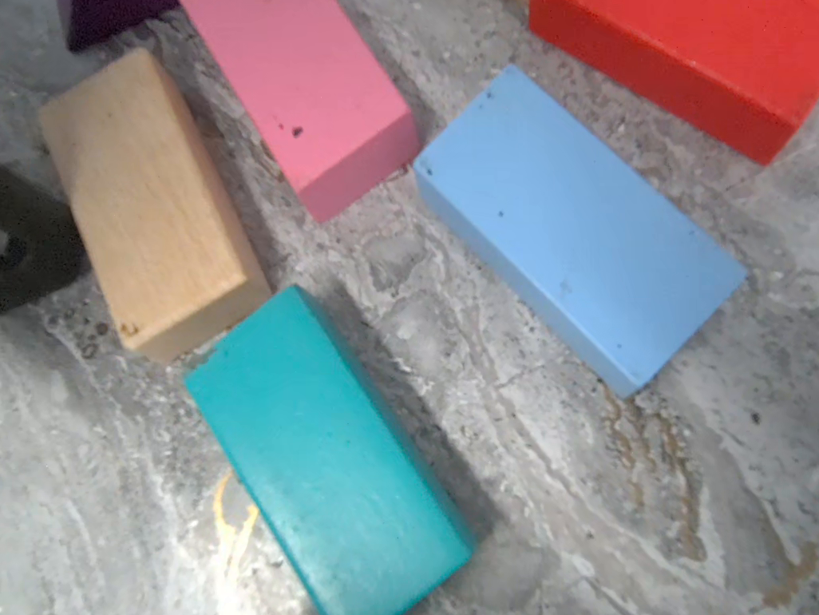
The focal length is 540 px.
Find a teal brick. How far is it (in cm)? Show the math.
Position in the image: (327, 462)
Opposite edges: (232, 330), (415, 605)
Size in pixels = √((415 - 232)² + (605 - 330)²) = 330 px
True size ≈ 5.9 cm
Distance = focal length × true size / size in pixels = 540 × 5.9 / 330 = 9.7 cm
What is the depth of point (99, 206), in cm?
11.7
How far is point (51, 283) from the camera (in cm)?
11.9
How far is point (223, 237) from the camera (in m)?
0.112
